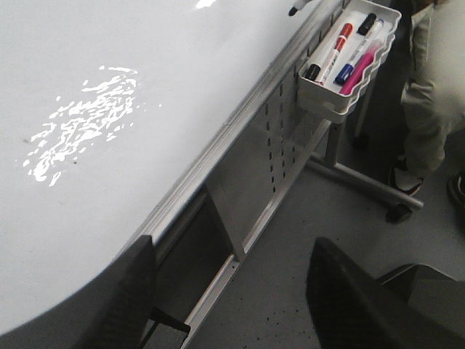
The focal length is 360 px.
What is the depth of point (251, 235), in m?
0.701
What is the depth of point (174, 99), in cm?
30.0
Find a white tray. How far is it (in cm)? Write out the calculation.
Location: (323, 101)
Edges: (322, 41), (374, 76)
Size in pixels = sqrt((374 - 322)^2 + (76 - 41)^2) = 63 px
True size: about 9.8 cm
Depth = focal length * true size / size in pixels = 360 * 9.8 / 63 = 56.0 cm
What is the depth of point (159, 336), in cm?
49.1
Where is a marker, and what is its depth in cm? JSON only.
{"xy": [330, 61], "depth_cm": 55.0}
